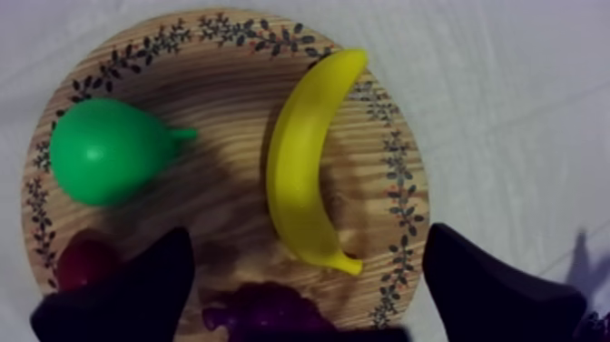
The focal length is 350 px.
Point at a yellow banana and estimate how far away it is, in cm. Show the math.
Pixel: (304, 174)
Edges: (313, 264), (318, 63)
Size in pixels = √((318 - 313)² + (264 - 63)²) = 201 px
Physical size ≈ 14.0 cm
Distance = focal length · physical size / size in pixels = 350 · 14.0 / 201 = 24.4 cm
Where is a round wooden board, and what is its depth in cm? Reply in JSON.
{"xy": [400, 164], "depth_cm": 26.7}
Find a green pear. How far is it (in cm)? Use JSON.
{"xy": [104, 149], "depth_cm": 18.1}
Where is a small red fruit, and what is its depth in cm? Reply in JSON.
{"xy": [83, 259], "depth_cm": 20.2}
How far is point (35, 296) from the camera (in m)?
0.232
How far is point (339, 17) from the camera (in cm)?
26.4
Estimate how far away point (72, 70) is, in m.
0.228
